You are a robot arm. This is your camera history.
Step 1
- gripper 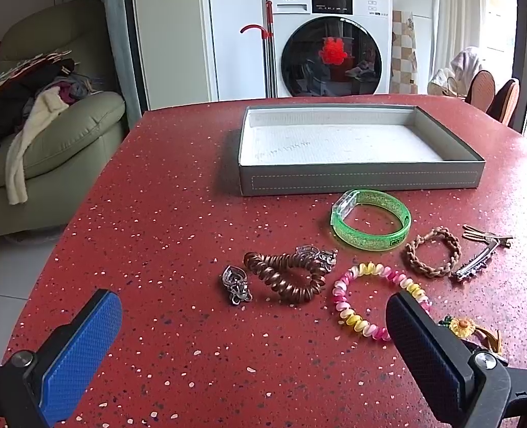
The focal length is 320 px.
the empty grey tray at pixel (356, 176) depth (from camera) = 309 mm
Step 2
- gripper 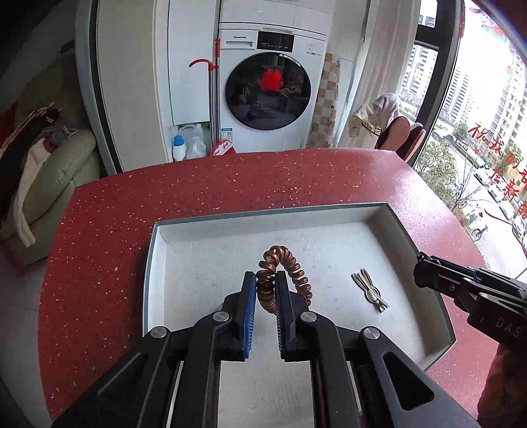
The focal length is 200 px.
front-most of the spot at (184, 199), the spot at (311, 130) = the spot at (184, 199)
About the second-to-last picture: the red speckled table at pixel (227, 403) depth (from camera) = 154 mm
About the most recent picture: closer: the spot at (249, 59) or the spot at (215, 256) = the spot at (215, 256)
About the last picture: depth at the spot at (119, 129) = 655 mm
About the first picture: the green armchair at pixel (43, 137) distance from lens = 840 mm
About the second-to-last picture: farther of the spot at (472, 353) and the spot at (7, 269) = the spot at (7, 269)
